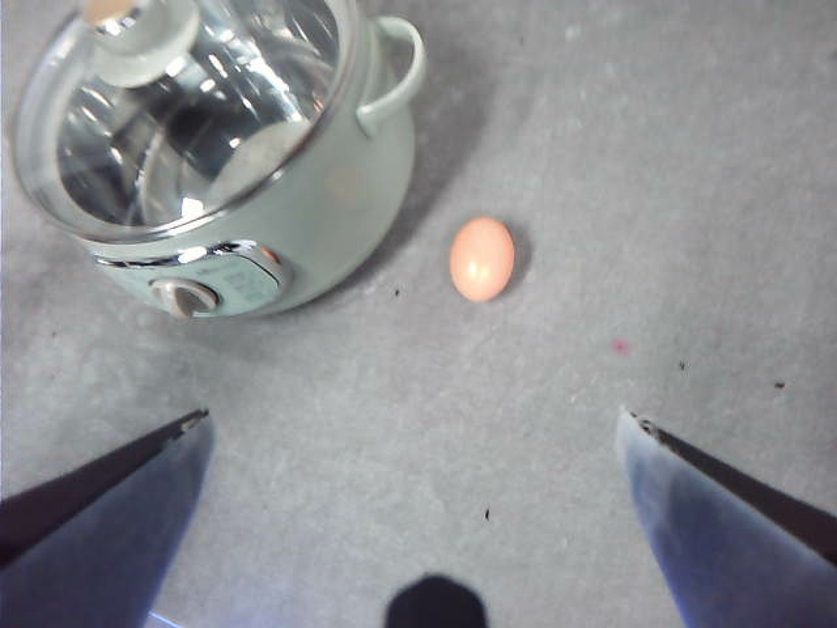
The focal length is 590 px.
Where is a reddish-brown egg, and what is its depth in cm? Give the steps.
Pixel: (480, 258)
Opposite edges: (482, 217), (482, 301)
Size in the image = 301 - 217 = 84 px
Actual size ~ 5.6 cm
Depth = focal length * actual size / size in the image = 590 * 5.6 / 84 = 39.3 cm
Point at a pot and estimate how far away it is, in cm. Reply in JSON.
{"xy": [262, 208], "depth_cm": 32.1}
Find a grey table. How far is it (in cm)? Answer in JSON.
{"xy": [589, 156], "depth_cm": 41.8}
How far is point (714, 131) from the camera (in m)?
0.399
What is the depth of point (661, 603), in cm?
31.1
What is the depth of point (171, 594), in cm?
38.3
